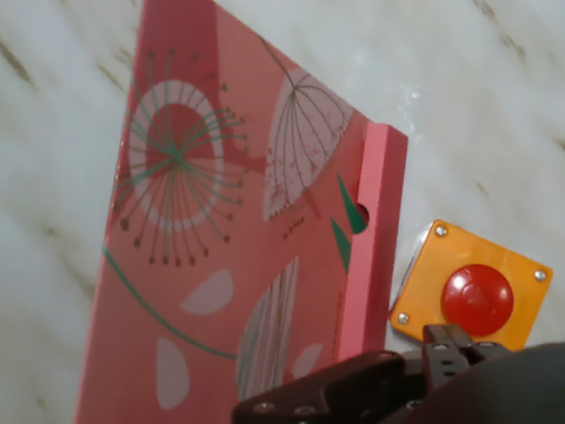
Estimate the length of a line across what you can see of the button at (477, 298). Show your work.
True size ≈ 3.9 cm
Opposite edges: (449, 280), (508, 318)
Size in pixels = √((508 − 449)² + (318 − 280)²) = 70 px
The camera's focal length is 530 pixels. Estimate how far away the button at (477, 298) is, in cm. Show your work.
Depth = focal length × true size / size in pixels = 530 × 3.9 / 70 = 29.5 cm
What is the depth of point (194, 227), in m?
0.231
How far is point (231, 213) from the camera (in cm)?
25.2
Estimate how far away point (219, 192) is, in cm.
24.4
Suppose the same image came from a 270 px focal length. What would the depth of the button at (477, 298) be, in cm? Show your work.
Depth = focal length × true size / size in pixels = 270 × 3.9 / 70 = 15.0 cm
